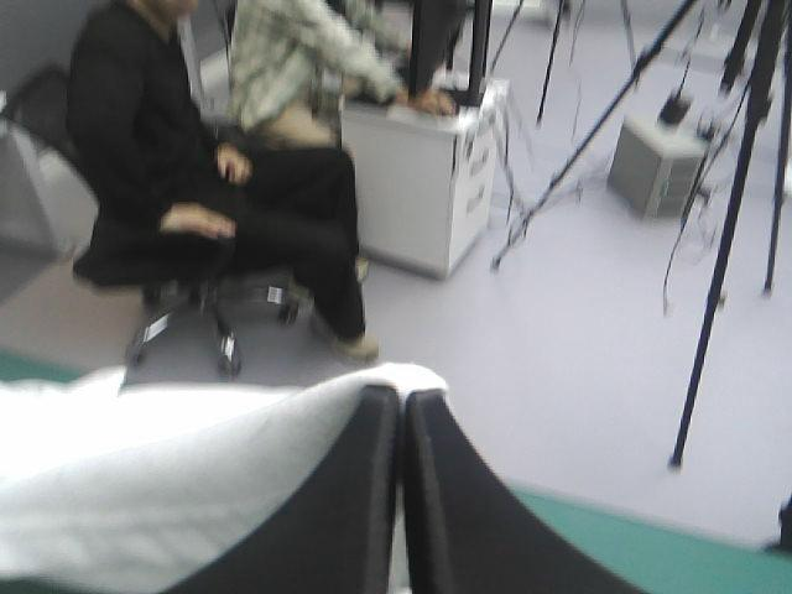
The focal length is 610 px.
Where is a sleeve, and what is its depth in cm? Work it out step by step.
Position in the image: (105, 87)
Edges: (98, 35), (127, 220)
Span in pixels = sqrt((127 - 98)**2 + (220 - 35)**2) = 187 px
Physical span ~ 36.7 cm
Depth = focal length * physical span / span in pixels = 610 * 36.7 / 187 = 119.7 cm
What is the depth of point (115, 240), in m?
1.39
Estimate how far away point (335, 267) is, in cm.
146.4
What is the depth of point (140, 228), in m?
1.38
